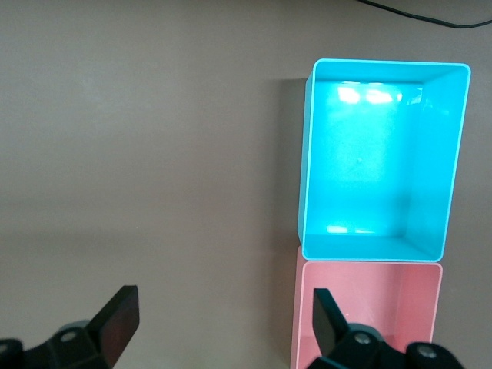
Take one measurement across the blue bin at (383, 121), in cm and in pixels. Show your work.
Physical span ≈ 31.8 cm
Opposite edges: (377, 260), (389, 62)
Span in pixels = √((389 − 377)² + (260 − 62)²) = 198 px
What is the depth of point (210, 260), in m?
0.601
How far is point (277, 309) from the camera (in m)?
0.622
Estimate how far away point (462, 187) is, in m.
0.579
